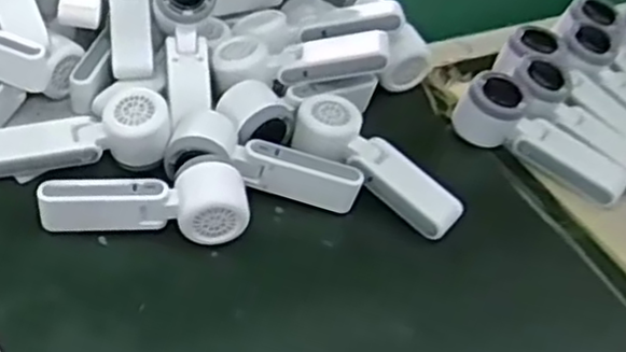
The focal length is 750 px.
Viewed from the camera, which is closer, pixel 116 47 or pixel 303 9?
pixel 116 47

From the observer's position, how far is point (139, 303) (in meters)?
0.557

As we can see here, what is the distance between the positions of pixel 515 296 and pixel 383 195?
0.453 ft

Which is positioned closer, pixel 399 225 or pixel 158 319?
pixel 158 319

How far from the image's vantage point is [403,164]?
0.694 m

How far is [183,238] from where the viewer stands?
60.9cm

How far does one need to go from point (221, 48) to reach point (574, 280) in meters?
0.370

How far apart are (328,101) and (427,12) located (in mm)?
536

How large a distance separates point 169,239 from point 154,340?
9.6 cm

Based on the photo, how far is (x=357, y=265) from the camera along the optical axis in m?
0.644

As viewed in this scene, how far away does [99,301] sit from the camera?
546mm

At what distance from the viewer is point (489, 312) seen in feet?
2.009

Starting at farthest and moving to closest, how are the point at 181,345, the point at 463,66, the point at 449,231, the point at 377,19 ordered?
the point at 463,66, the point at 377,19, the point at 449,231, the point at 181,345

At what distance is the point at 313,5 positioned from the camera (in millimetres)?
819

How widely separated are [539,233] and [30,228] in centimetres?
44.6

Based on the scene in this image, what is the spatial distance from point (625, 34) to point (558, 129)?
0.199 meters

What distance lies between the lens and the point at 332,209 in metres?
0.671

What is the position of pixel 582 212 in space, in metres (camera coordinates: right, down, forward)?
(0.240, 0.035, 0.738)

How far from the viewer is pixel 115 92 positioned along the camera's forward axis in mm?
663

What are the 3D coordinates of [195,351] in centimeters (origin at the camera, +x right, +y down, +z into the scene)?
(-8.7, 13.1, 54.7)

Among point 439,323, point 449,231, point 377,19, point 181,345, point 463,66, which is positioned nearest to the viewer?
point 181,345

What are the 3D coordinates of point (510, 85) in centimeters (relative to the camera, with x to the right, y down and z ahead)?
(18.3, -8.4, 76.8)

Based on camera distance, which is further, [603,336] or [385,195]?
[385,195]
